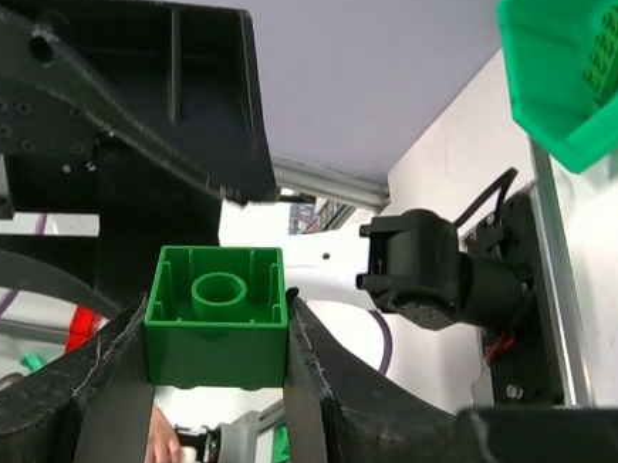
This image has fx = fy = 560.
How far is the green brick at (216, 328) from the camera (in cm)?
13.9
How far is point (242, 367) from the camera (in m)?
0.13
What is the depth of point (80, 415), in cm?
7.5
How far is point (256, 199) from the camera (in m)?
0.14
